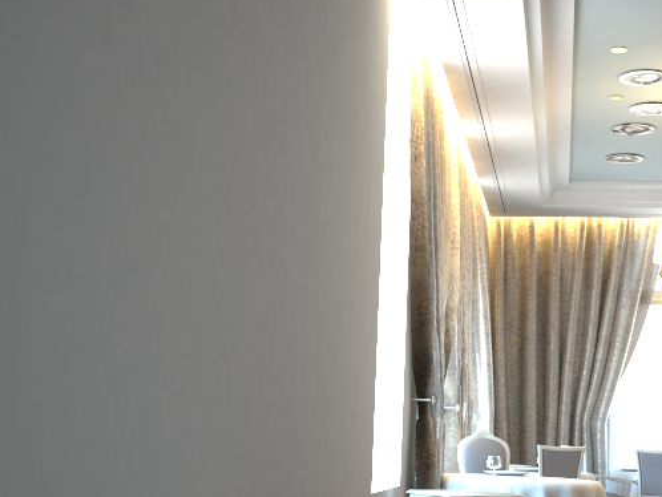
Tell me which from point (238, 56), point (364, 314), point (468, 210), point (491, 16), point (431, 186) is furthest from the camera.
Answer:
point (468, 210)

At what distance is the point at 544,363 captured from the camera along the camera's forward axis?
50.1ft

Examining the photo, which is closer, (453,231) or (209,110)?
(209,110)

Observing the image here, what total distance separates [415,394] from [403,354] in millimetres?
806

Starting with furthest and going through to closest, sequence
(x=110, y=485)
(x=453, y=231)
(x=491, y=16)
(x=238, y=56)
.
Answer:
(x=453, y=231)
(x=491, y=16)
(x=238, y=56)
(x=110, y=485)

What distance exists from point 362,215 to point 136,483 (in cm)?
386

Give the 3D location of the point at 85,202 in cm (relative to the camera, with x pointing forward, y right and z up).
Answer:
(303, -62, 12)

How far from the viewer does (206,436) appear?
4.05 meters

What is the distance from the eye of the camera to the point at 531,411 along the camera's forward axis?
587 inches

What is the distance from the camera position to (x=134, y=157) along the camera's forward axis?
3363 millimetres

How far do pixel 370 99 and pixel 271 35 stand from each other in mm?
2468

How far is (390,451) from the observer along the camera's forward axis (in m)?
8.94

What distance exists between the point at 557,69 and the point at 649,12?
1356mm

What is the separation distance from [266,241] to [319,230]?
1056 mm

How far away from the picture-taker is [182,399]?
3.80 meters

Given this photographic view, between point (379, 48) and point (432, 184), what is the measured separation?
187cm

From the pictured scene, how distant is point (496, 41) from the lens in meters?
8.73

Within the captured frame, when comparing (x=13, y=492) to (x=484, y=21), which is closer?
(x=13, y=492)

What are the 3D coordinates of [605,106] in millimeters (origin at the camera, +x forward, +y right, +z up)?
(11168, 2609, 1344)

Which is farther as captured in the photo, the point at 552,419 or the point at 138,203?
the point at 552,419

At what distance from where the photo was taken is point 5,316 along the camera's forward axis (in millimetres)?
2602

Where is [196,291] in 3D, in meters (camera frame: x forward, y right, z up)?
(3.92, -0.45, -0.14)

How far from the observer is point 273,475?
16.4 feet
